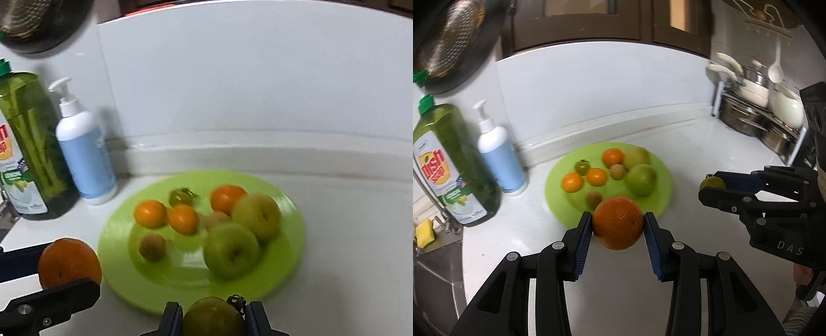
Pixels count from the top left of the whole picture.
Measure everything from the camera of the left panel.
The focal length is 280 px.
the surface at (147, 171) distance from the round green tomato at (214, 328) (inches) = 14.3
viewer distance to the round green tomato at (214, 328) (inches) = 3.8
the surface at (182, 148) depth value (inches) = 16.3
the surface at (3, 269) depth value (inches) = 5.2
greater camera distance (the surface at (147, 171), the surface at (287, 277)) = surface at (147, 171)
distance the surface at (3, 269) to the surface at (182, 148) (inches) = 12.2
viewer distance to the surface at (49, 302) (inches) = 4.4
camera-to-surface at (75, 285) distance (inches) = 5.0
